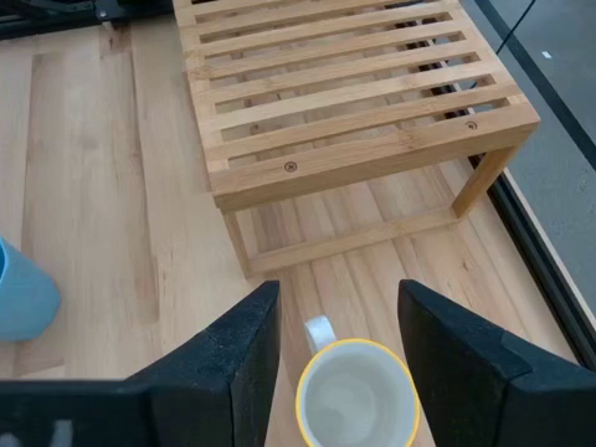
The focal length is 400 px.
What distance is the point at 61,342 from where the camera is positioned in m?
0.394

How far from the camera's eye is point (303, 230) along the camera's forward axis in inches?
17.67

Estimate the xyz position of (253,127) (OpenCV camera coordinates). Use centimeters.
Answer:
(-3.3, -7.2, 30.4)

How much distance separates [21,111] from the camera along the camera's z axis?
20.97 inches

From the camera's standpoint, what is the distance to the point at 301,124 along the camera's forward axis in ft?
0.995

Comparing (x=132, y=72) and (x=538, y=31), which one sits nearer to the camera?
(x=132, y=72)

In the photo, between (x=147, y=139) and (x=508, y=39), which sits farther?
(x=508, y=39)

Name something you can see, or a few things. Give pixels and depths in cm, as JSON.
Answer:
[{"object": "cream mug", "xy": [360, 397], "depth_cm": 30.0}]

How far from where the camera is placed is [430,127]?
0.304 m

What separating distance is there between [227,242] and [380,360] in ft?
0.720

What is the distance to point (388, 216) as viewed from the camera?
45.6cm

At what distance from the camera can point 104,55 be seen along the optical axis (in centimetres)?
57.9

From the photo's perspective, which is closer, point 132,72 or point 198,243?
point 198,243

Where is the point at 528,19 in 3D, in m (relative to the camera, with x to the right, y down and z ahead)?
(1.055, -0.936, 1.818)

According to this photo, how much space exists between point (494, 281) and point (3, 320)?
1.519 ft

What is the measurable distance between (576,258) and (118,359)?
1364mm

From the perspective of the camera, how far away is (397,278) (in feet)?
1.383

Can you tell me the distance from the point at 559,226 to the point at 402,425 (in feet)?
4.280
